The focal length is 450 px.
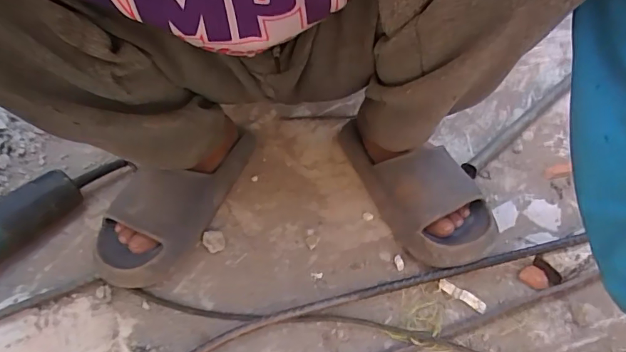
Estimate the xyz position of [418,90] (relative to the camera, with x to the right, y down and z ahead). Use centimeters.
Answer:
(8.9, -7.3, 38.4)

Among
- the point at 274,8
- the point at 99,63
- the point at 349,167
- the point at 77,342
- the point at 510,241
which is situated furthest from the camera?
the point at 349,167

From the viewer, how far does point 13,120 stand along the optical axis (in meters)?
0.757

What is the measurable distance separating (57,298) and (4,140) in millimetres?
343

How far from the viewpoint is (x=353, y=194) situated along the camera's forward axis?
0.635 m

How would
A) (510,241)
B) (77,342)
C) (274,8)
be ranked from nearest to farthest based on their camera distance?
(274,8) → (77,342) → (510,241)

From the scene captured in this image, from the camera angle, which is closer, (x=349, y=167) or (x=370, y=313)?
(x=370, y=313)

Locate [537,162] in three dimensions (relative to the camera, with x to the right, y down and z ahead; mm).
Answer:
(323, -20, 651)

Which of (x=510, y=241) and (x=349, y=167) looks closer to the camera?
(x=510, y=241)

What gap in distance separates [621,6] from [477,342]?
13.52 inches

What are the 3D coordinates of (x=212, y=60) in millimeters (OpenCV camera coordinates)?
(-100, -115, 453)

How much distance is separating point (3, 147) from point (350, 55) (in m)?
0.614

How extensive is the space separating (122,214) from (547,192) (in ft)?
1.814

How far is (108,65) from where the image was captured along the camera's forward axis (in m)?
0.352

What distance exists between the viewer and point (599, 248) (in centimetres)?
37.9

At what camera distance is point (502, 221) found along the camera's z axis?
0.584 meters

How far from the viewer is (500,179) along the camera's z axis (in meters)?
0.637

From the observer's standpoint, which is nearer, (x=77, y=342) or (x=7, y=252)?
(x=77, y=342)

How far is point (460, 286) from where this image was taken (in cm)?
52.3

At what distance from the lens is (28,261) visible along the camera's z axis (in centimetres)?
57.8

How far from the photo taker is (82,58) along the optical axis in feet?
1.098

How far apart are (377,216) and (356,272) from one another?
3.52 inches

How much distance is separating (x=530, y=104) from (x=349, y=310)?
0.475 metres
